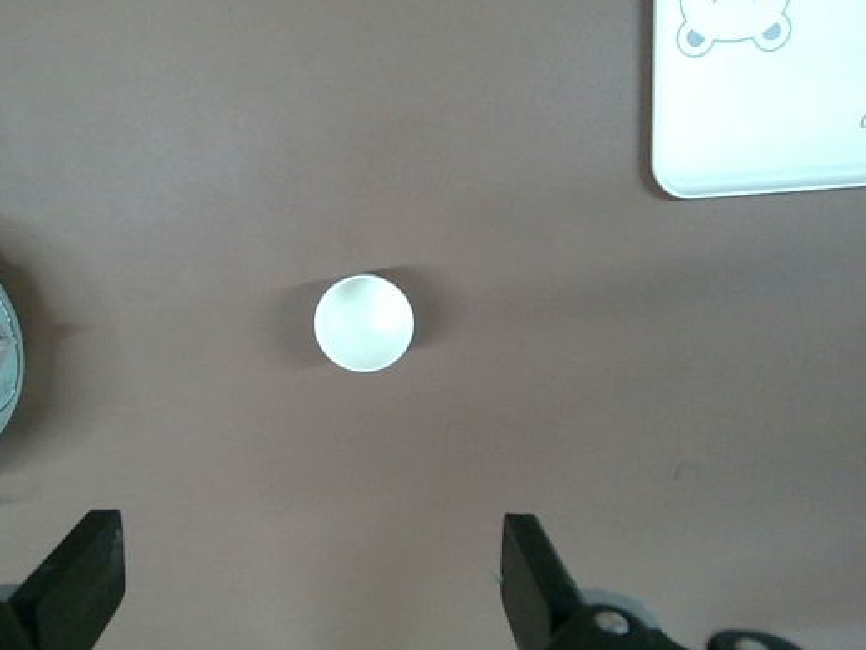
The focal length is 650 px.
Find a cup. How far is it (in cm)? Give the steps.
Location: (364, 323)
Endpoints: (328, 288), (398, 358)
Apparent span = sqrt((398 - 328)^2 + (358 - 288)^2) = 99 px
Real span ≈ 8.1 cm
Depth = focal length * real span / apparent span = 650 * 8.1 / 99 = 53.2 cm
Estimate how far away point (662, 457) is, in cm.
60.5
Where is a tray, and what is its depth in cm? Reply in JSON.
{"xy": [763, 148], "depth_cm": 54.5}
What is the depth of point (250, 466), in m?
0.616
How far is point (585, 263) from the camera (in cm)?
57.1
